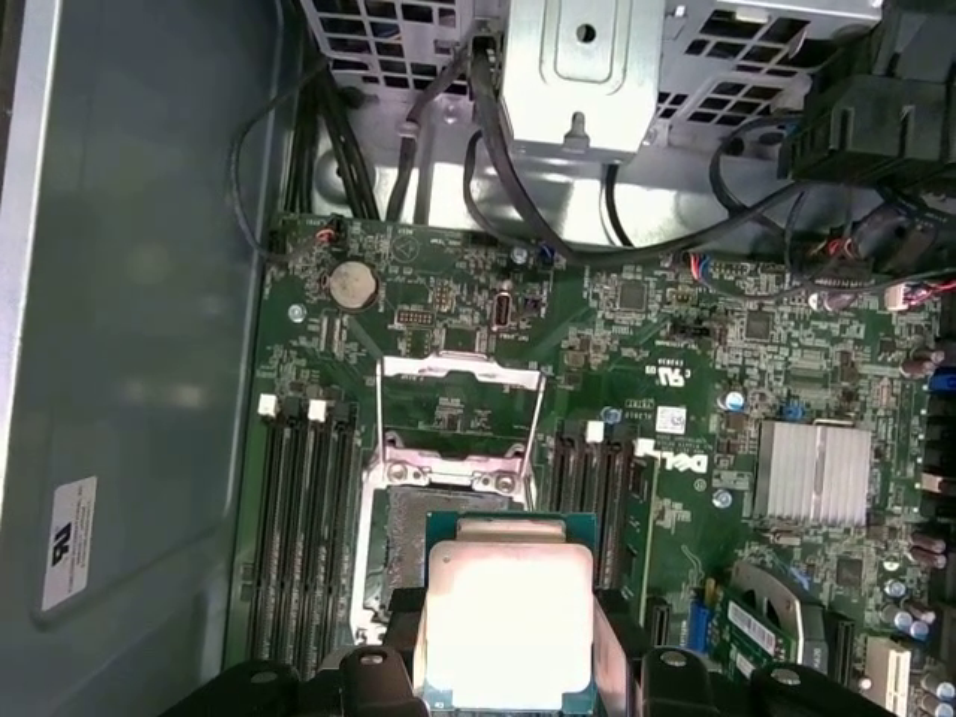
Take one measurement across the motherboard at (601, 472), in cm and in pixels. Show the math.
Actual size ≈ 30.0 cm
Opposite edges: (246, 439), (919, 502)
Apparent size = sqrt((919 - 246)^2 + (502 - 439)^2) = 676 px
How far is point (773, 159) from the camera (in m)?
0.281
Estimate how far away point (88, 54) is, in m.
0.122
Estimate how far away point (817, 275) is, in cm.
26.0
